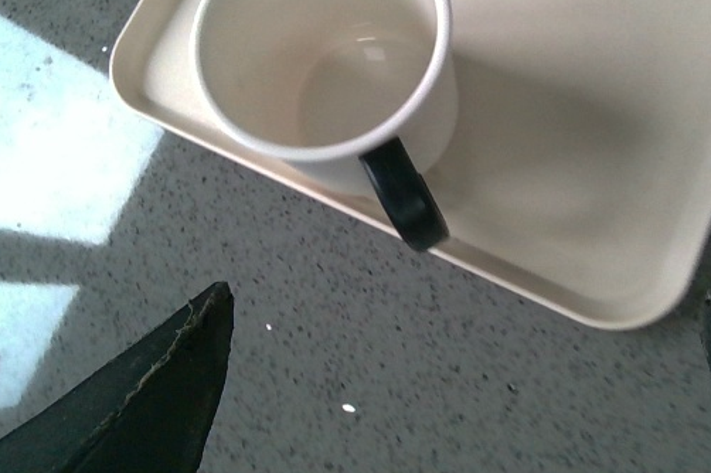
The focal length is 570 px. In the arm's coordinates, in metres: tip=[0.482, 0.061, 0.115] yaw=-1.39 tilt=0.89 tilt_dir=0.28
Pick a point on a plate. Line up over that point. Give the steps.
Plate: pixel (633, 41)
Going straight down, the gripper lands at: (477, 353)
Error right in the picture ≈ 0.079 m
Error up in the picture ≈ 0.144 m
Picture right, in the arm's axes = (cos(yaw), sin(yaw)) = (cos(-1.39), sin(-1.39)) = (0.180, -0.984)
Picture up, in the arm's axes = (-sin(yaw), cos(yaw)) = (0.984, 0.180)
Move = error right × picture right + error up × picture up = 0.079 × (0.180, -0.984) + 0.144 × (0.984, 0.180) = (0.156, -0.052) m
New position = tip + move = (0.482, 0.061) + (0.156, -0.052) = (0.638, 0.009) m
Length of the move = √(0.156² + (-0.052)²) = 0.164 m
Already lined up (within 0.02 m)? 0.164 ≥ 0.02, so no
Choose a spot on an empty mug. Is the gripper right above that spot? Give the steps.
Empty mug: pixel (325, 41)
Going straight down, the gripper lands at: (477, 353)
Error right in the picture ≈ -0.071 m
Error up in the picture ≈ 0.144 m
Picture right, in the arm's axes = (cos(yaw), sin(yaw)) = (cos(-1.39), sin(-1.39)) = (0.180, -0.984)
Picture up, in the arm's axes = (-sin(yaw), cos(yaw)) = (0.984, 0.180)
Move = error right × picture right + error up × picture up = -0.071 × (0.180, -0.984) + 0.144 × (0.984, 0.180) = (0.129, 0.096) m
New position = tip + move = (0.482, 0.061) + (0.129, 0.096) = (0.611, 0.157) m
Length of the move = √(0.129² + 0.096²) = 0.161 m
Lined up (within 0.02 m)? 0.161 ≥ 0.02, so no
